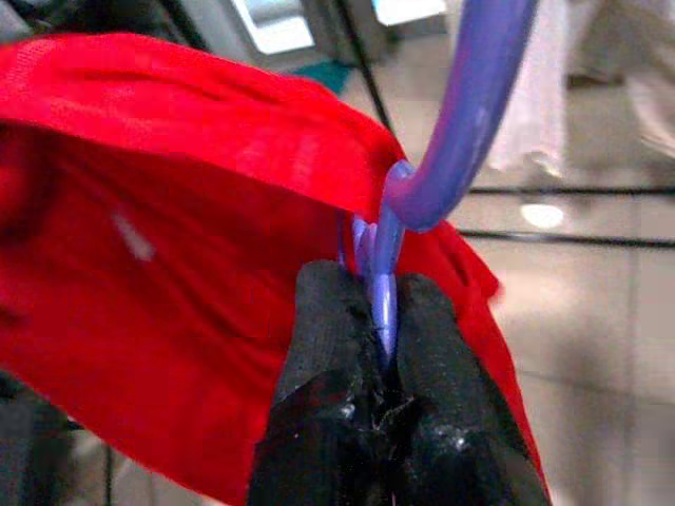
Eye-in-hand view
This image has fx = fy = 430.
[request] Estimate the distance from the camera to the spot at 380,284.
[reply] 3.0 inches.
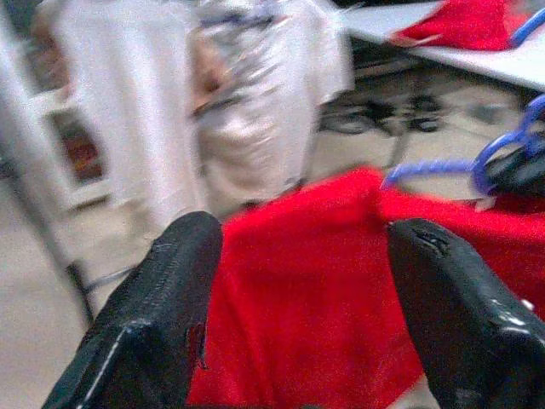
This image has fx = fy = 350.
[request] Estimate the distance from the camera to the spot at 238,15.
[reply] 30.1 inches.
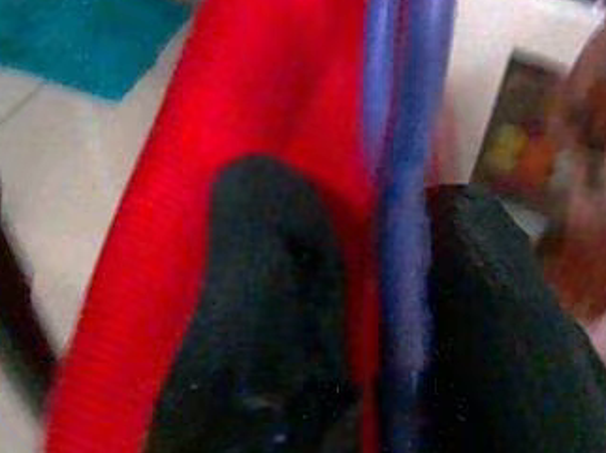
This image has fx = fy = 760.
[request] Estimate the distance from the camera to the spot at 443,324.
[reply] 2.8 inches.
